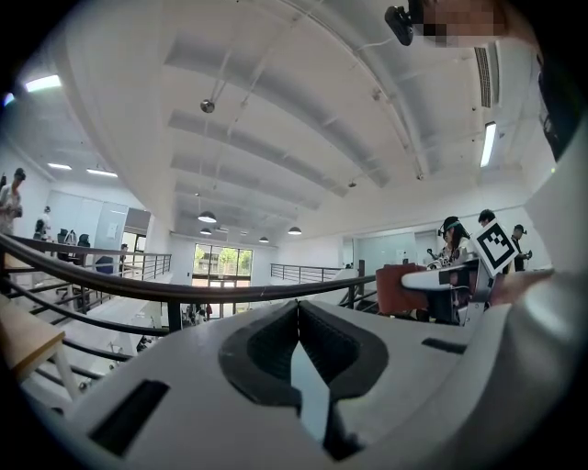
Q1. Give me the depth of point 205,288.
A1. 571 millimeters from the camera.

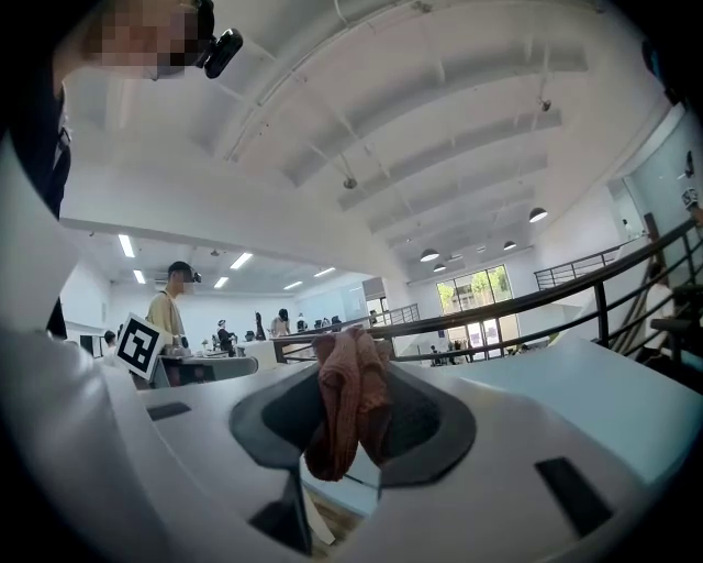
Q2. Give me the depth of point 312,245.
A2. 2920 millimeters from the camera.

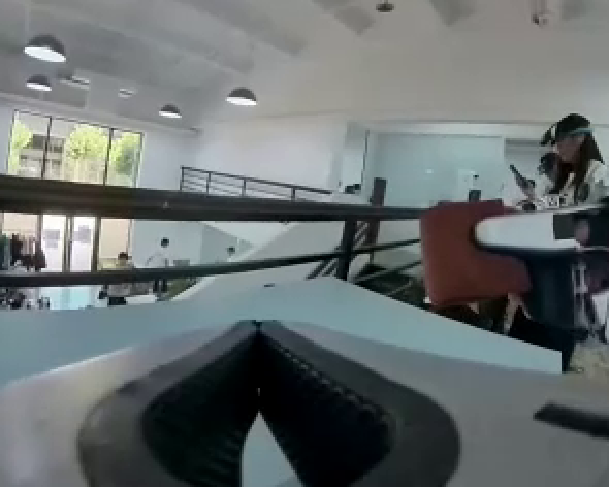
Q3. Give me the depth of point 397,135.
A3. 5700 millimeters from the camera.

